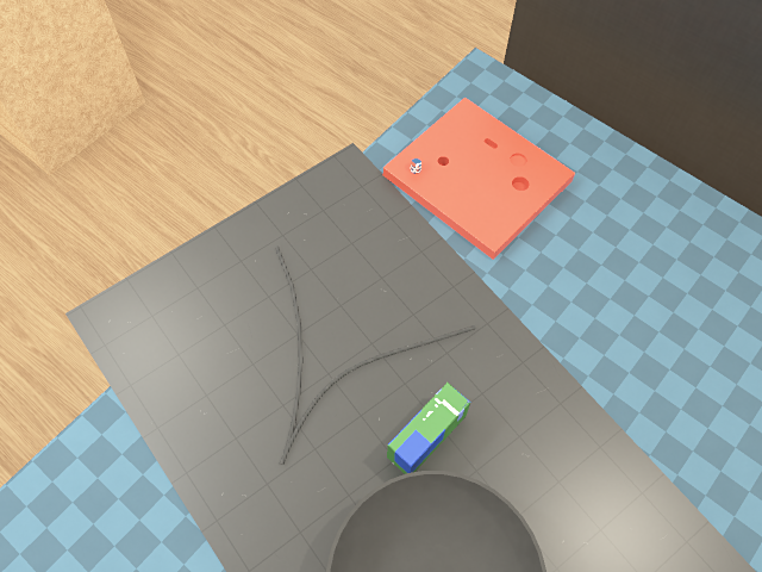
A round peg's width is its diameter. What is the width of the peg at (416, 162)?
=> 1.1 centimetres
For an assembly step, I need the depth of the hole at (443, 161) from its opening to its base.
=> 1.3 centimetres
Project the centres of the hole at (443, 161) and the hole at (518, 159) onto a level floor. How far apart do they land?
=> 8.0 centimetres
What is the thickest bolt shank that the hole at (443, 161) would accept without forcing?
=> 1.2 centimetres
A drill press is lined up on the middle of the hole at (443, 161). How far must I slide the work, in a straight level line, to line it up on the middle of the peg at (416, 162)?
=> 3.2 centimetres
